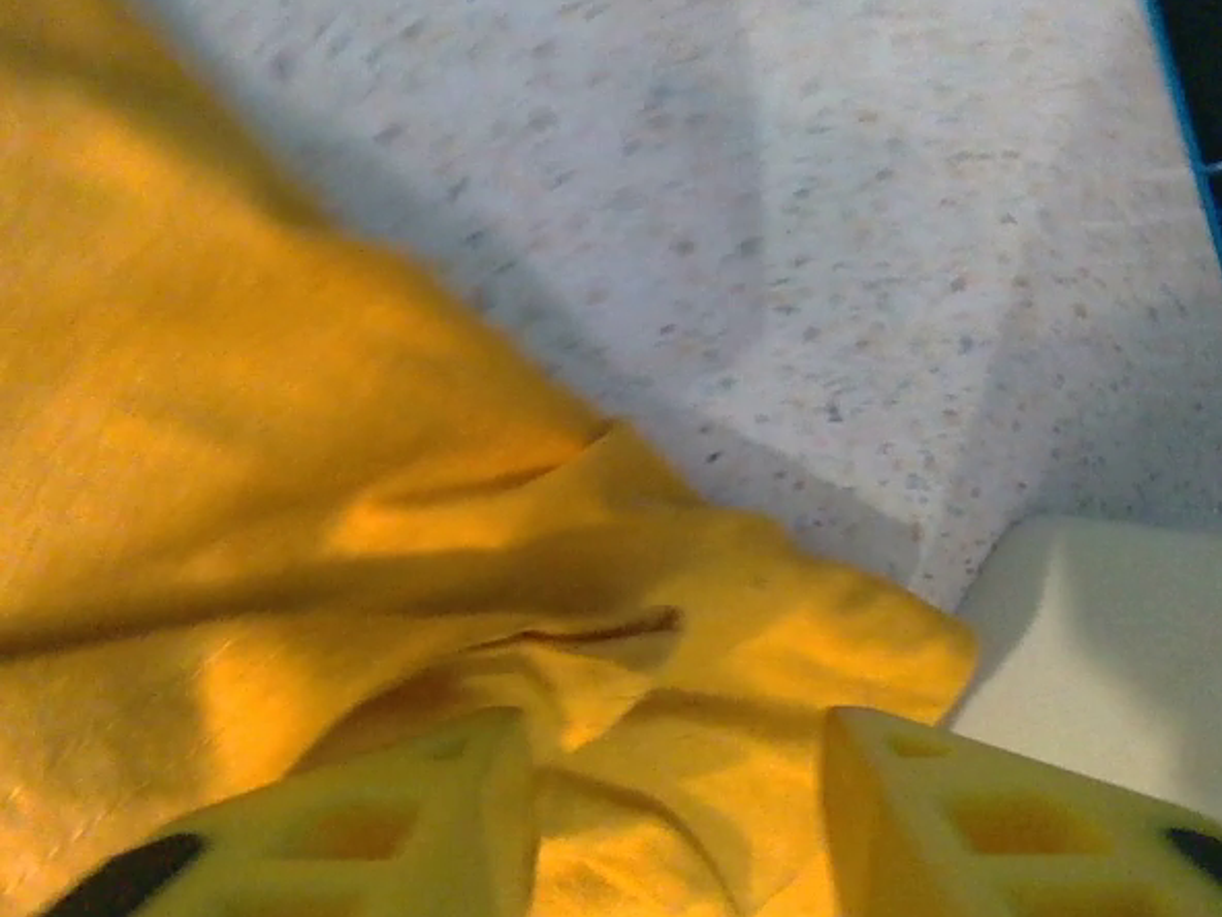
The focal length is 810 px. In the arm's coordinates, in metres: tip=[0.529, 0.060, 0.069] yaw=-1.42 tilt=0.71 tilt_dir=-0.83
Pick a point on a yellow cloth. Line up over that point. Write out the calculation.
Yellow cloth: pixel (310, 420)
Spot straight below the gripper: (579, 688)
Error right in the image: about -0.032 m
Error up in the image: about 0.038 m
Image right, in the arm's axes = (cos(yaw), sin(yaw)) = (cos(-1.42), sin(-1.42)) = (0.150, -0.989)
Image up, in the arm's axes = (-sin(yaw), cos(yaw)) = (0.989, 0.150)
Move = error right * image right + error up * image up = -0.032 * (0.150, -0.989) + 0.038 * (0.989, 0.150) = (0.033, 0.037) m
Goal = tip + move = (0.529, 0.060) + (0.033, 0.037) = (0.562, 0.097) m
Distance to move = sqrt(0.033^2 + 0.037^2) = 0.050 m
Lined up before the move (within 0.02 m)? 0.050 >= 0.02, so no
